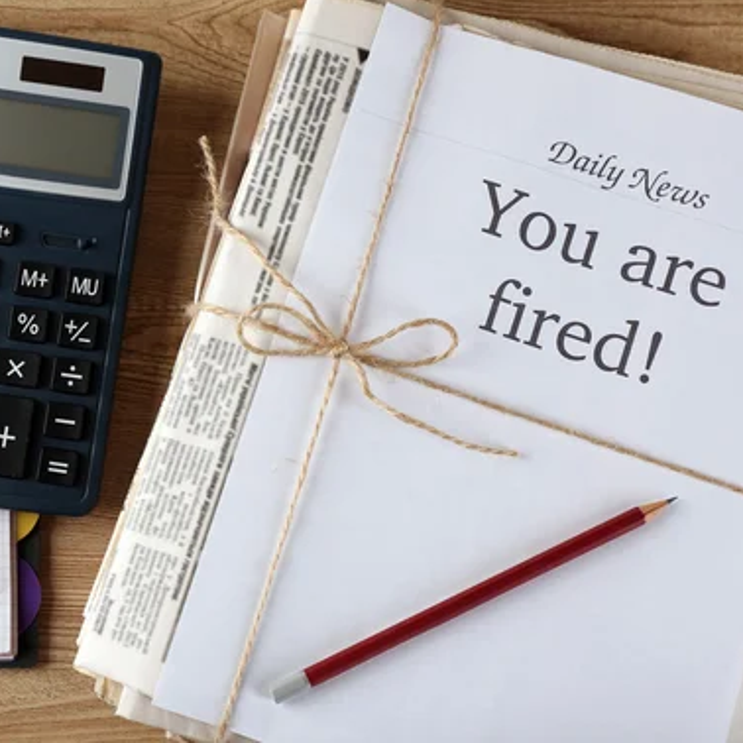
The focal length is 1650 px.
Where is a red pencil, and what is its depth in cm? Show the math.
Pixel: (464, 600)
Edges: (272, 694), (673, 498)
Size in the image = √((673 − 272)² + (694 − 498)²) = 446 px
Actual size ≈ 17.4 cm
Depth = focal length × actual size / size in the image = 1650 × 17.4 / 446 = 64.4 cm
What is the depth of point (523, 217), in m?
0.66
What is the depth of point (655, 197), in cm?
65.8
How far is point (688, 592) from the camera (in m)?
0.65
